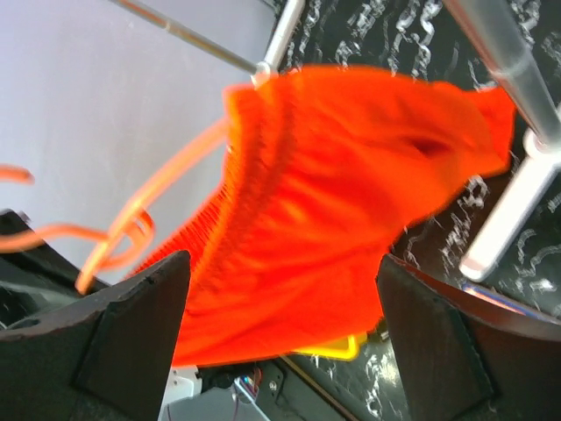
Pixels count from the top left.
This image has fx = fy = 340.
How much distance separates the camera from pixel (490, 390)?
67 mm
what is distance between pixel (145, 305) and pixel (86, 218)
712 mm
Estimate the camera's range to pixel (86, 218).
711 mm
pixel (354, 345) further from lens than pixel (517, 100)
yes
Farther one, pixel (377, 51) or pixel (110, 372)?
pixel (377, 51)
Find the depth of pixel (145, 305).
103 mm
